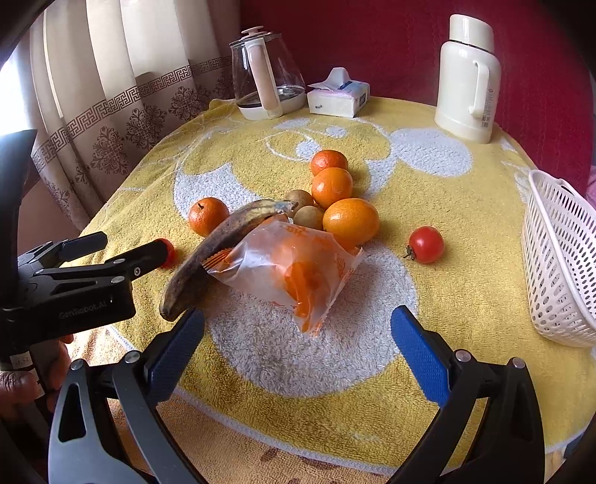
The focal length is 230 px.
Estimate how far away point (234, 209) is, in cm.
23.7
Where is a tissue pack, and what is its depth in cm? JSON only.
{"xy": [340, 96], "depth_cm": 34.2}
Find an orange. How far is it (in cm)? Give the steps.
Location: (332, 185)
Edge pixels: (312, 195), (351, 176)
Apparent size = √((351 − 312)² + (195 − 176)²) = 43 px
Real size ≈ 4.0 cm
Distance from the camera = focal length × real size / apparent size = 230 × 4.0 / 43 = 21.4 cm
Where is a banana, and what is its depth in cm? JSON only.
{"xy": [189, 283], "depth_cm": 14.3}
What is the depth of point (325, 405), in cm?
10.7
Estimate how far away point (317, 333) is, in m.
0.141
